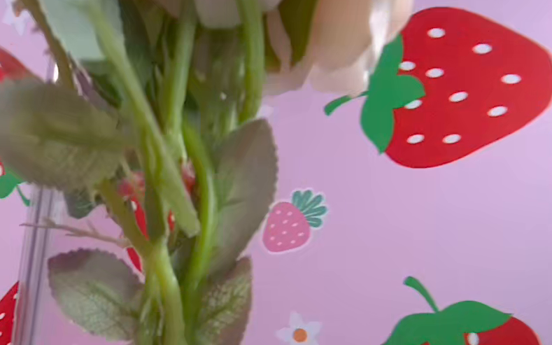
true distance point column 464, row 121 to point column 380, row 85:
10.3 centimetres
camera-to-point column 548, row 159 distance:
65.4 centimetres
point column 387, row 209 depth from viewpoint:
67.3 centimetres
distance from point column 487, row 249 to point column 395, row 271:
9.8 centimetres
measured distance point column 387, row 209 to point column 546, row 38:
22.5 centimetres
